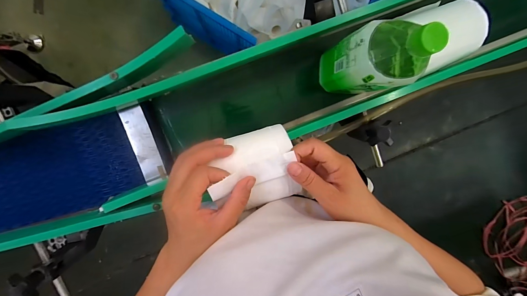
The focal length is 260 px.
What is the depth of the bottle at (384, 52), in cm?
34.4
